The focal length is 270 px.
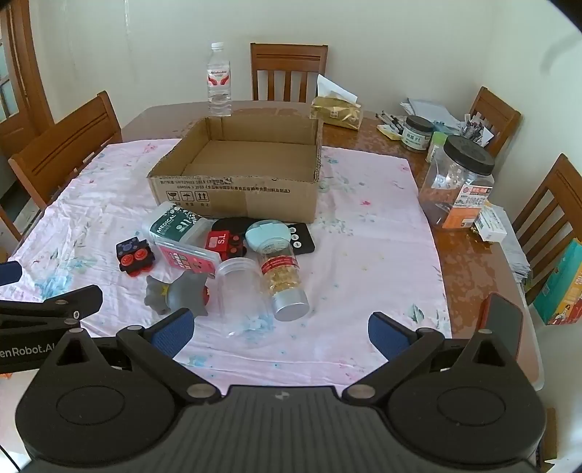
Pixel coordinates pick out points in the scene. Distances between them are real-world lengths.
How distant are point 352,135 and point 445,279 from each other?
1.423 ft

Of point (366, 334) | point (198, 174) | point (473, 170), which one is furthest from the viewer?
point (198, 174)

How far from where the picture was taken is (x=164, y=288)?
0.926ft

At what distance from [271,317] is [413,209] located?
1.022ft

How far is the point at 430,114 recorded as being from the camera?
1.07 m

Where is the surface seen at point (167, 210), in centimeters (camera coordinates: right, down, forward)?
(-16.4, -5.6, 36.0)

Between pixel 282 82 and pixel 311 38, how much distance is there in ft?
0.97

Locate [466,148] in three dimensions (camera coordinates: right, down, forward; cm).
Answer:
(28.3, -15.5, 32.5)

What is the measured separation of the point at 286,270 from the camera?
295 millimetres

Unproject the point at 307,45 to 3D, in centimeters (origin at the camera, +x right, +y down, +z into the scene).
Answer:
(12.4, -100.6, 105.6)

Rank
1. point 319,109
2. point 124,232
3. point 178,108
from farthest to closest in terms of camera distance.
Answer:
point 178,108, point 319,109, point 124,232

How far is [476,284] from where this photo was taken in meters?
0.33

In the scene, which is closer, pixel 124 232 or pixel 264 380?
pixel 264 380

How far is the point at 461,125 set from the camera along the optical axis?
44.6 centimetres

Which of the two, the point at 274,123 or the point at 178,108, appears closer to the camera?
the point at 274,123

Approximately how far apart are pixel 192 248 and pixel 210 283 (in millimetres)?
56

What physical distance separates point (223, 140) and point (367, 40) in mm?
1095

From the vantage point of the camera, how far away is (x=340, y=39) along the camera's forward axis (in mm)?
1041

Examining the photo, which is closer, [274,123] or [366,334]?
[366,334]

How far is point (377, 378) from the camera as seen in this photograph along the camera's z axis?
6.1 cm

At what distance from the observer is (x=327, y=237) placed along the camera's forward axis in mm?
386

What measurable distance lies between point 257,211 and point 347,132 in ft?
1.29

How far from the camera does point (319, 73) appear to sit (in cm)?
114.7
